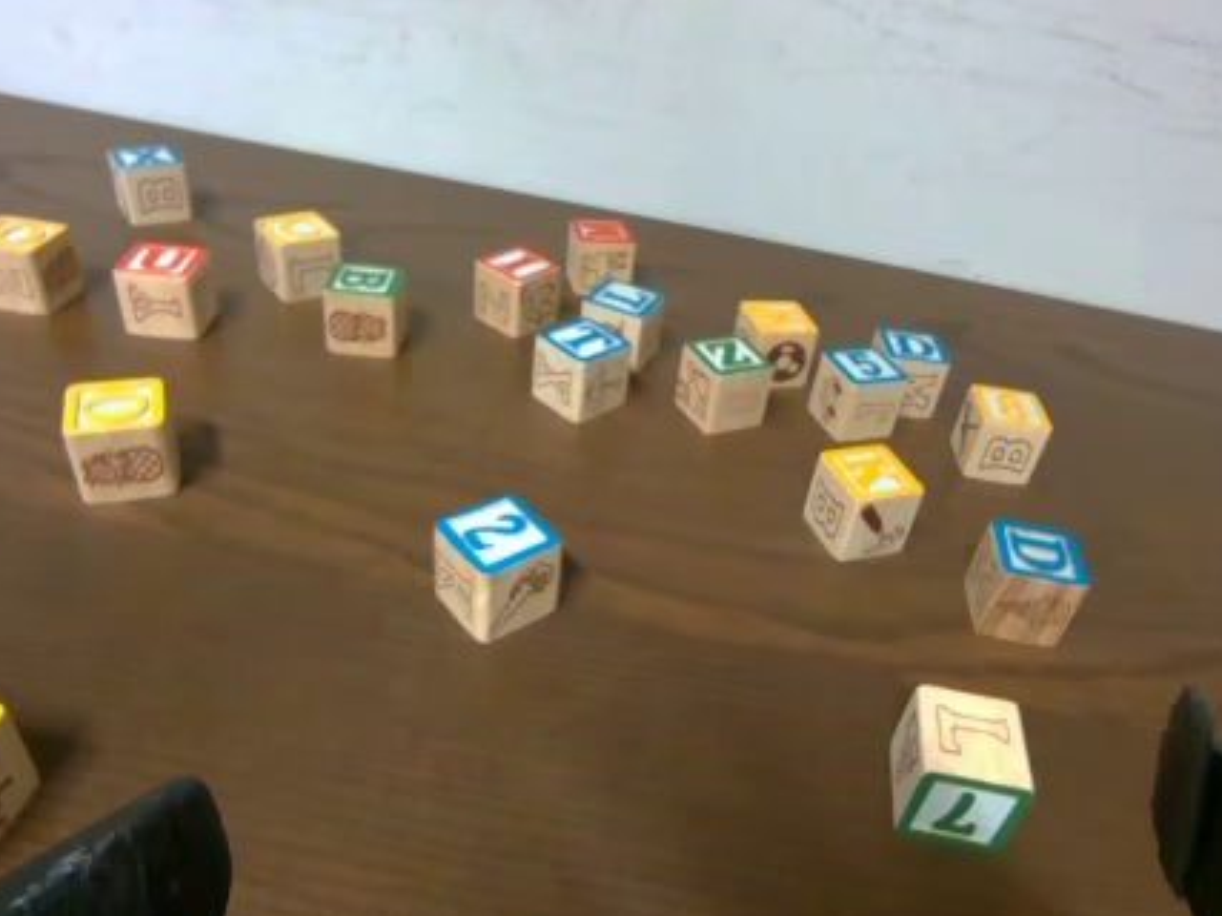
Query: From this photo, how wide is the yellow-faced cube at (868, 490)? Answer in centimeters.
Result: My estimate is 4.0 cm.
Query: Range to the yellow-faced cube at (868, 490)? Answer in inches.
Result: 13.2 in.
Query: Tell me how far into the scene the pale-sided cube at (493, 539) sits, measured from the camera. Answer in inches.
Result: Estimated at 11.2 in.
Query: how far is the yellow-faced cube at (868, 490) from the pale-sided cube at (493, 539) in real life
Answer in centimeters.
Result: They're about 13.6 cm apart.
